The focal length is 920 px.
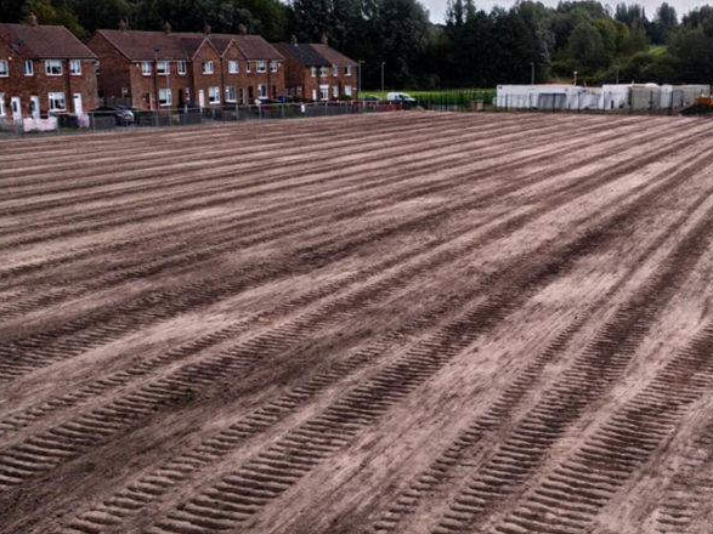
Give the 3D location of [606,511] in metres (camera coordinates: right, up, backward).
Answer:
(2.08, -2.04, -7.48)

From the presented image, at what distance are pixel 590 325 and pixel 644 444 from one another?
4066mm

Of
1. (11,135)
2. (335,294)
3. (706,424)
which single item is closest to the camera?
(706,424)

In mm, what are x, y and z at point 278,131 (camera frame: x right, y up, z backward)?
(-3934, 6954, -48389)

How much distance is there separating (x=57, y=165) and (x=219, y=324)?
21869 mm

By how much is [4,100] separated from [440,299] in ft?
187

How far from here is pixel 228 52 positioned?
268 ft

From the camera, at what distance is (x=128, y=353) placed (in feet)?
39.1

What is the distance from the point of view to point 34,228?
2065 cm

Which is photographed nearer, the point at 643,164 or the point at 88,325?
the point at 88,325

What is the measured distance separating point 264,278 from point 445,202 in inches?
360

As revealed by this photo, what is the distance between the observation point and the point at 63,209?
2322 cm

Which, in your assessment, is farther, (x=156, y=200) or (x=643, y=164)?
(x=643, y=164)

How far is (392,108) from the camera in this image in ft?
230

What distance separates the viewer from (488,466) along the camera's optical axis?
8.41 meters

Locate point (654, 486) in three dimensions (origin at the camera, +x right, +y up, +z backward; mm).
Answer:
(2615, -1932, -7868)

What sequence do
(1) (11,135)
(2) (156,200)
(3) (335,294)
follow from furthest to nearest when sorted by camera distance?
(1) (11,135) → (2) (156,200) → (3) (335,294)

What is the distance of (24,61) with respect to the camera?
65223 millimetres

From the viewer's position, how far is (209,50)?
79232 millimetres

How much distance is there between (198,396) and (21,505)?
2.70 metres

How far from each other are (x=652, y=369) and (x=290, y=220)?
38.8ft

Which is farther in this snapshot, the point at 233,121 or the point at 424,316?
the point at 233,121

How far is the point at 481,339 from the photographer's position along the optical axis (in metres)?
12.2
